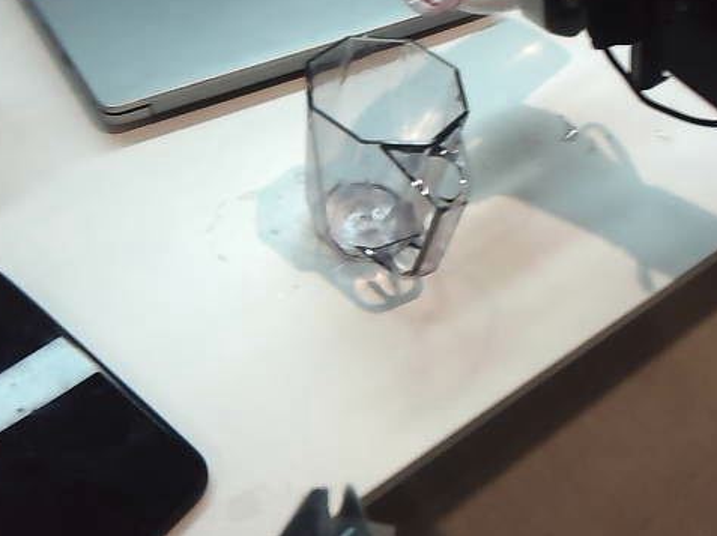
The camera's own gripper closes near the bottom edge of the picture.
<question>Test item: indicate whether the black phone near <57, 467> is located left or right of the gripper.</question>
<answer>Left</answer>
<question>Report the distance the black phone near <57, 467> lies ahead of the fingertips along the gripper's heading. I need it in cm.</question>
<answer>About 14.2cm</answer>
